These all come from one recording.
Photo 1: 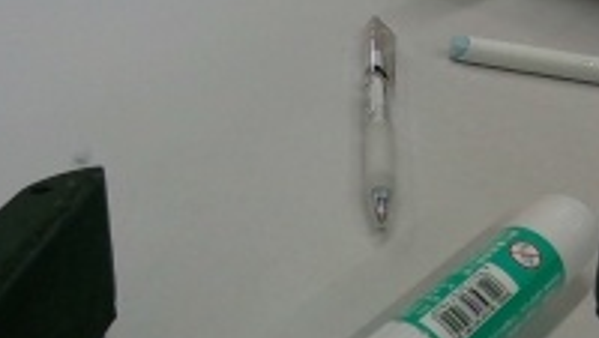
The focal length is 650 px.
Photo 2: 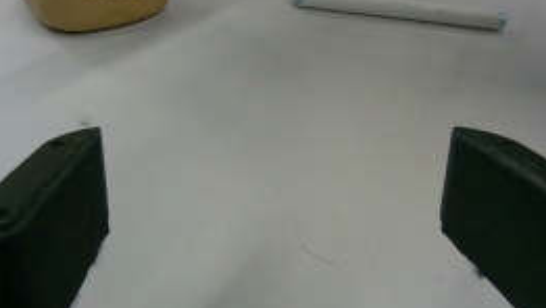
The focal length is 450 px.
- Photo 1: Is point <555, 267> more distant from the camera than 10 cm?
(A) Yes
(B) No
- (A) Yes
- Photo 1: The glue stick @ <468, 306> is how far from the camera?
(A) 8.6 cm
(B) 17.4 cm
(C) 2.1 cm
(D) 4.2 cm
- (B) 17.4 cm
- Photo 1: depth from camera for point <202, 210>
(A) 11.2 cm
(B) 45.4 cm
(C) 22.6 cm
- (C) 22.6 cm
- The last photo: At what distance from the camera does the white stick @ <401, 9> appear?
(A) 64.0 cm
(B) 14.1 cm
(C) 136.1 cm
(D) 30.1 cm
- (D) 30.1 cm
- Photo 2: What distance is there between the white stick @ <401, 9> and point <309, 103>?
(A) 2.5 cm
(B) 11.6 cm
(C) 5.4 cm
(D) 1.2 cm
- (B) 11.6 cm
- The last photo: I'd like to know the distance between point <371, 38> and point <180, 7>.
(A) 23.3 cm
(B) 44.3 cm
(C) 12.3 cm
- (C) 12.3 cm
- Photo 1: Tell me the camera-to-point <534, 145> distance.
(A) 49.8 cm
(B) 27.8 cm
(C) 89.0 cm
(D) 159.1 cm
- (B) 27.8 cm
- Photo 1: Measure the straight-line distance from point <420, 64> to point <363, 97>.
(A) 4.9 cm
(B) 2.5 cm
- (A) 4.9 cm
